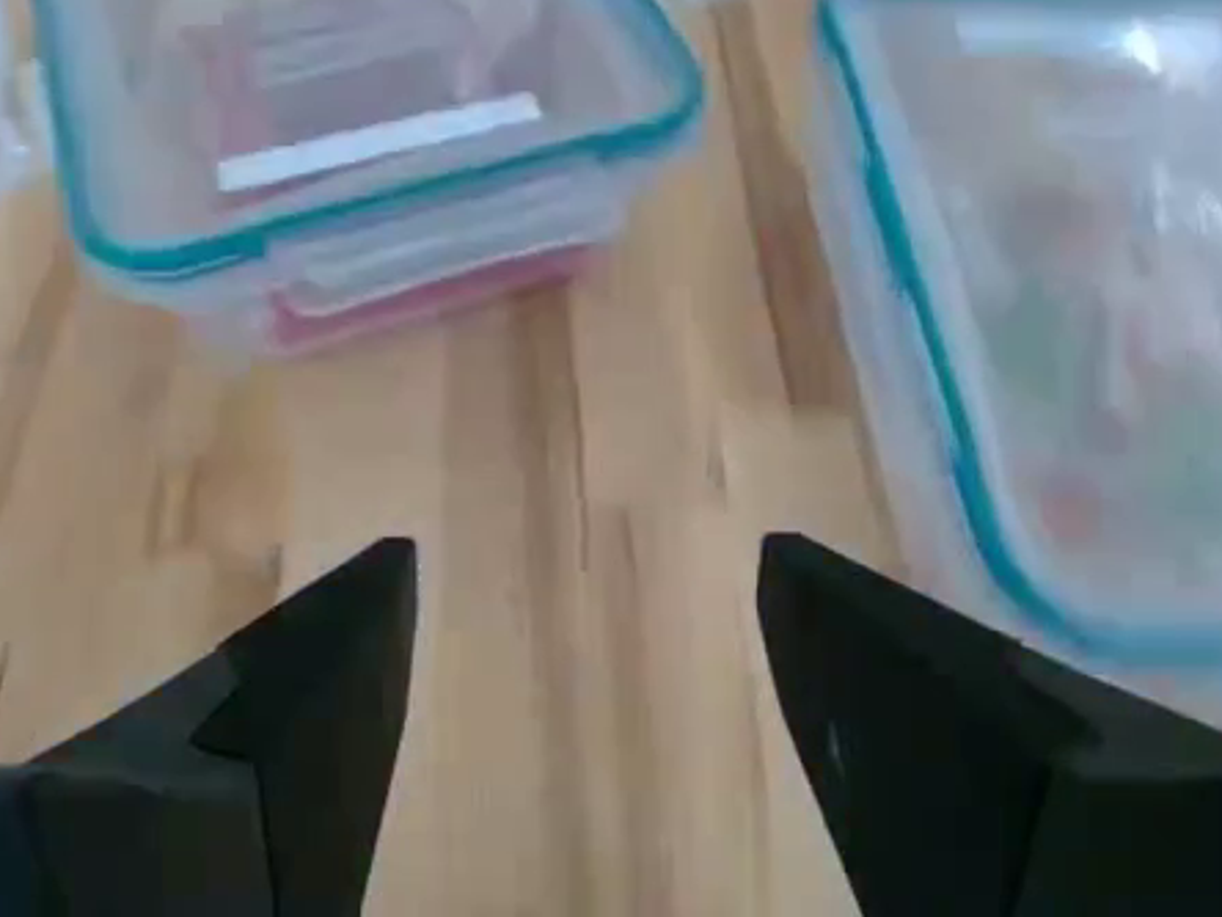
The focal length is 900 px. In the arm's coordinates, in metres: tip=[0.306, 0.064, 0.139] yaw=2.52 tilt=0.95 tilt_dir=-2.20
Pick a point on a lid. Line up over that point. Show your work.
Lid: at (1124, 114)
Spot straight below the gripper: (542, 810)
Offset right in the image ≈ 0.194 m
Offset up in the image ≈ 0.205 m
Image right, in the arm's axes = (cos(yaw), sin(yaw)) = (cos(2.52), sin(2.52)) = (-0.813, 0.582)
Image up, in the arm's axes = (-sin(yaw), cos(yaw)) = (-0.582, -0.813)
Move = offset right × image right + offset up × image up = 0.194 × (-0.813, 0.582) + 0.205 × (-0.582, -0.813) = (-0.277, -0.054) m
Target = tip + move = (0.306, 0.064) + (-0.277, -0.054) = (0.029, 0.010) m
Distance to move = √((-0.277)² + (-0.054)²) = 0.282 m
Already lined up (within 0.02 m)? 0.282 ≥ 0.02, so no
